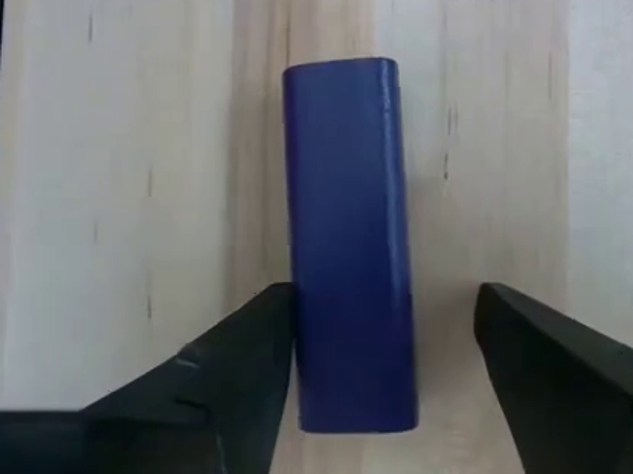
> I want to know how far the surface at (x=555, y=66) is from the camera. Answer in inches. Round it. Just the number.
4
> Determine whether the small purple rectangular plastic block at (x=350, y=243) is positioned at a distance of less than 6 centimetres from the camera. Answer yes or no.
No.
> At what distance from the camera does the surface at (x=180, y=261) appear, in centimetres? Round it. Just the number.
11
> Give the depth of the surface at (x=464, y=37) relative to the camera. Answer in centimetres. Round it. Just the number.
10
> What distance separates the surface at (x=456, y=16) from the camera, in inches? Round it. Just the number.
4
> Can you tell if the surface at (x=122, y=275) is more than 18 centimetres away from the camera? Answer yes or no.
No.
